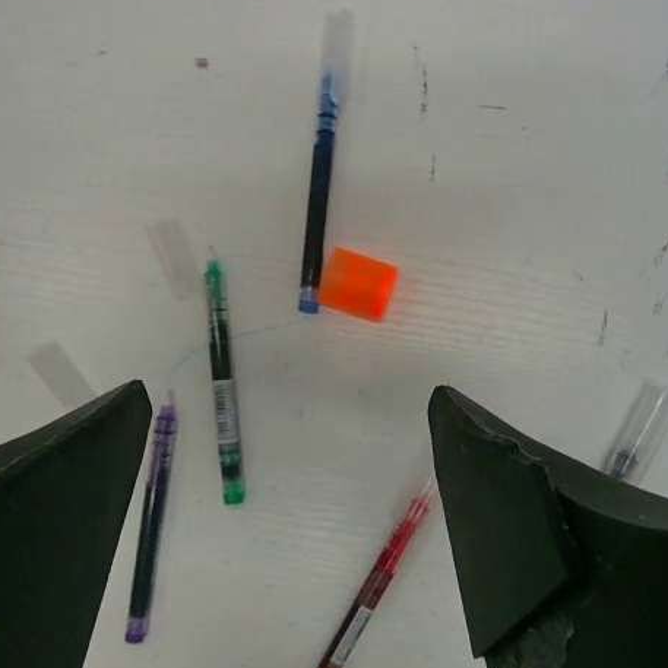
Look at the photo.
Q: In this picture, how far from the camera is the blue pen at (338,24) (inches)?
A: I'd say 11 in.
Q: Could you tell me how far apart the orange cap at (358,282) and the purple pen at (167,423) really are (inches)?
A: That's roughly 5 in.
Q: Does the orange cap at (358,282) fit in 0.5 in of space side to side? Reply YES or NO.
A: NO.
